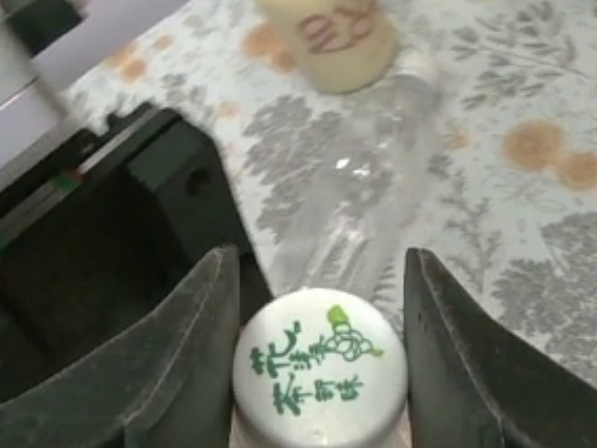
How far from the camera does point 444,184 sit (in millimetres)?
551

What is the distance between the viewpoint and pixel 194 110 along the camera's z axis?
2.322 ft

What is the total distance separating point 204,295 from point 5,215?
10.1 cm

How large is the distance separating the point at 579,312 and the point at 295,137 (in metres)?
0.263

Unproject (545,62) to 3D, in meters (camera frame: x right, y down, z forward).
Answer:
(0.173, -0.113, 0.564)

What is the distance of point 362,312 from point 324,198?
45.9cm

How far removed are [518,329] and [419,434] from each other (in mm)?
373

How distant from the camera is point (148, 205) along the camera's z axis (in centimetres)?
21.2

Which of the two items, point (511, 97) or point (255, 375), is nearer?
point (255, 375)

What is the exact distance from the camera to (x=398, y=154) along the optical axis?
581 mm

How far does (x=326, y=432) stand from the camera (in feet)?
0.401

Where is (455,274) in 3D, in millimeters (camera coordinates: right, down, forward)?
(98, 31, 513)

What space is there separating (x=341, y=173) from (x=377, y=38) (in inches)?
4.13

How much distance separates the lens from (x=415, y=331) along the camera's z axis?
0.126 metres

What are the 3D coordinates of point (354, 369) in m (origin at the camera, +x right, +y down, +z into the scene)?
(0.009, 0.022, 0.127)

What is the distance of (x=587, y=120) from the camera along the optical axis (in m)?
0.525

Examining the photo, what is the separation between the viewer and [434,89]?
59.7 cm

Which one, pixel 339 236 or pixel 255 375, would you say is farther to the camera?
pixel 339 236

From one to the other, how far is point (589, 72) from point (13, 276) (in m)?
0.451

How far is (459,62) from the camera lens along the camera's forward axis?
23.65 inches
